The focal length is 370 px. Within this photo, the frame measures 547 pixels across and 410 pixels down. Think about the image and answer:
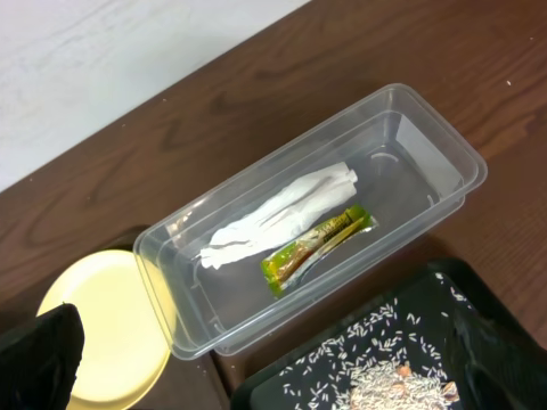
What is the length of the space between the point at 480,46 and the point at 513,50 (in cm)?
3.8

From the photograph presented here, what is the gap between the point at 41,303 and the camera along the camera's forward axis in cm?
46.9

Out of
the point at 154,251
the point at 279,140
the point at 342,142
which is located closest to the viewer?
the point at 154,251

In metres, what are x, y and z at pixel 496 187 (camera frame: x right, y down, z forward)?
(0.247, -0.020, 0.416)

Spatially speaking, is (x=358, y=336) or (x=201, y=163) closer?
(x=358, y=336)

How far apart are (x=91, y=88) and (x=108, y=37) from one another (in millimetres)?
79

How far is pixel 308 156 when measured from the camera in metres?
0.405

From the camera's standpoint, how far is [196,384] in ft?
1.313

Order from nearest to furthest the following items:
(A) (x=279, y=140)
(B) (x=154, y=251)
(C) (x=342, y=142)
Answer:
(B) (x=154, y=251), (C) (x=342, y=142), (A) (x=279, y=140)

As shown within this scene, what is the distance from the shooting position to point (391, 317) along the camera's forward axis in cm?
38.9

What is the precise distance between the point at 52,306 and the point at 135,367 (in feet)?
0.444

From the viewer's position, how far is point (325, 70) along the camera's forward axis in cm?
51.8

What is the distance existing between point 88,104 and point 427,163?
0.451 meters

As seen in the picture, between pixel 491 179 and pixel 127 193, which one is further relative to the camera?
pixel 127 193

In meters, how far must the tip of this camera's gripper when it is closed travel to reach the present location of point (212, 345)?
0.244

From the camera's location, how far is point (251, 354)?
401 millimetres

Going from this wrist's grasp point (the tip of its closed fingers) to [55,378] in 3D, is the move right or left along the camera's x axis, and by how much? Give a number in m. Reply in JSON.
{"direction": "left", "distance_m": 0.046}

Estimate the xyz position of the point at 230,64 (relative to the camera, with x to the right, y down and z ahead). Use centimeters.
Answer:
(-6.5, -21.2, 55.3)

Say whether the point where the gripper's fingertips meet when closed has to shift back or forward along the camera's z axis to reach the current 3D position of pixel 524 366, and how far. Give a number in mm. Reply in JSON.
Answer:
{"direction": "back", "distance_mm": 25}

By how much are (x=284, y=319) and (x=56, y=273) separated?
313 millimetres

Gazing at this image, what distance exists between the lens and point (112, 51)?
1.532 feet

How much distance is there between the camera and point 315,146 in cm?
39.6

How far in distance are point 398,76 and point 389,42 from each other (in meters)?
0.060

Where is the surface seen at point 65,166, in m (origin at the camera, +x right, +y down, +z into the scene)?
(-0.314, -0.058, 0.544)

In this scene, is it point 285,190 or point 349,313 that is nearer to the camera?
point 349,313

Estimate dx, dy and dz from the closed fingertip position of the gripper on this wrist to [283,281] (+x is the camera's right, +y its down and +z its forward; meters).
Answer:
(0.014, 0.049, 0.308)

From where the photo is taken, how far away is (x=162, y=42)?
0.493 m
